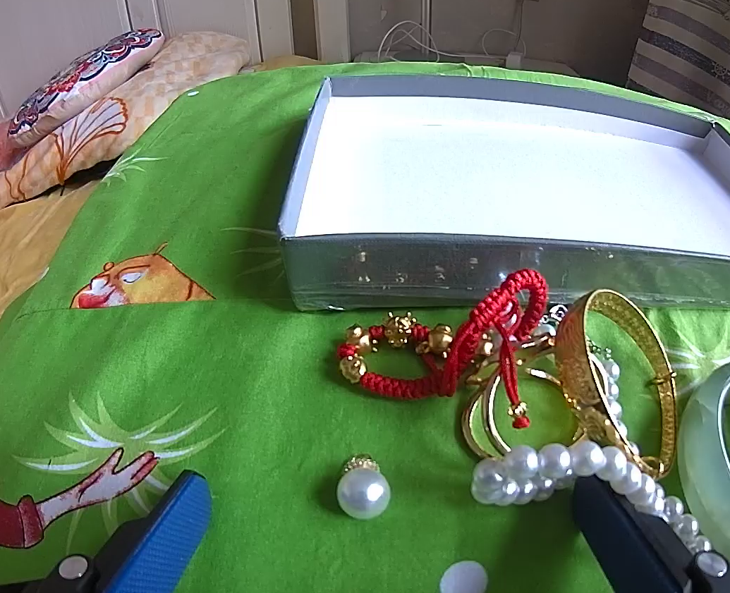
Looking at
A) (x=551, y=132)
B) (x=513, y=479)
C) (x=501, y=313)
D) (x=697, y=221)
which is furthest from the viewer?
(x=551, y=132)

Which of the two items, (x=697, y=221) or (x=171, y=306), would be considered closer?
(x=171, y=306)

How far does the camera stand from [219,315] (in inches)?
6.09

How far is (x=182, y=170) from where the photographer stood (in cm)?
24.1

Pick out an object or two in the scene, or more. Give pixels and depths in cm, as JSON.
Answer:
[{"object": "green printed cloth", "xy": [265, 383], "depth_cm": 13.5}, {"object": "loose pearl pendant", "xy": [364, 493], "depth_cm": 10.0}]

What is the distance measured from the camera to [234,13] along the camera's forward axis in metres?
0.815

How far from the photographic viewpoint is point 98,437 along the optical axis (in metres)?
0.123

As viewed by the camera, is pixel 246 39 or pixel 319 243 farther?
pixel 246 39

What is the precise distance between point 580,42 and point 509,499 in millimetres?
1129

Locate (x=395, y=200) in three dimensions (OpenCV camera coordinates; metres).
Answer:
(0.013, -0.044, 0.196)

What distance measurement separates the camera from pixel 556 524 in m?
0.098

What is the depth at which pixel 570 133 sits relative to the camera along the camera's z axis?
9.90 inches

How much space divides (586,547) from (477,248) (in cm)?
9.3

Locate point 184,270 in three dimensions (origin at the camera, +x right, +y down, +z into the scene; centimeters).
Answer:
(-7.6, -1.3, 17.4)

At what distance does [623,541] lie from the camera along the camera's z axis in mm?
68

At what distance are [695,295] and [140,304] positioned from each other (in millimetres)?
227

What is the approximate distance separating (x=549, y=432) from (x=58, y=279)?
0.228m

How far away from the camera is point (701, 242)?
176 millimetres
